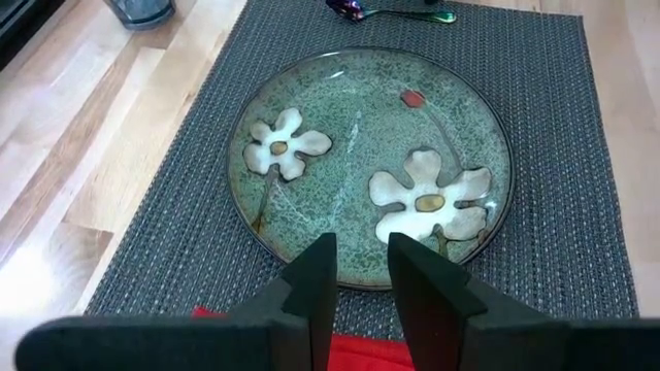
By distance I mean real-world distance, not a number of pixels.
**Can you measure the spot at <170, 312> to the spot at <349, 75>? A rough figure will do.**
Approx. 0.21 m.

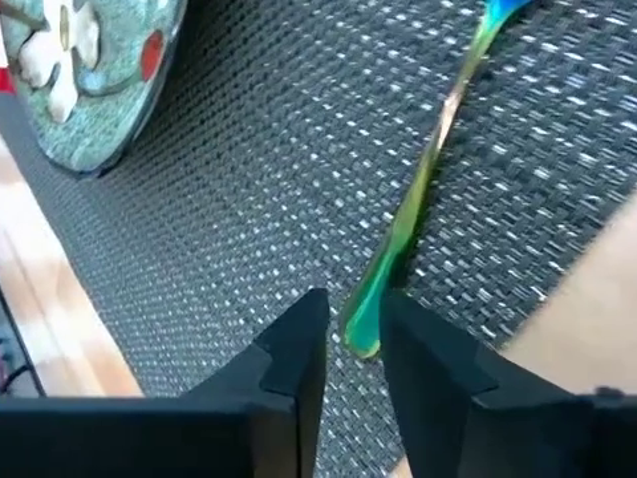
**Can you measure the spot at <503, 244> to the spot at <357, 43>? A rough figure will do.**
Approx. 0.07 m.

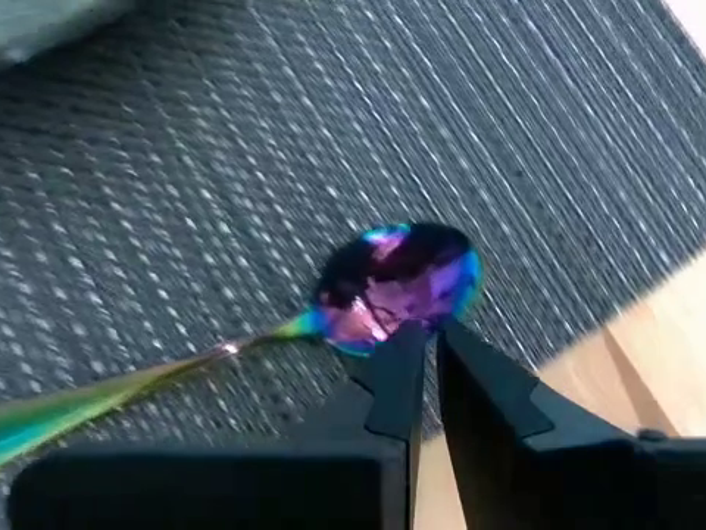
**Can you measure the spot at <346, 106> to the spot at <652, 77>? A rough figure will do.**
Approx. 0.10 m.

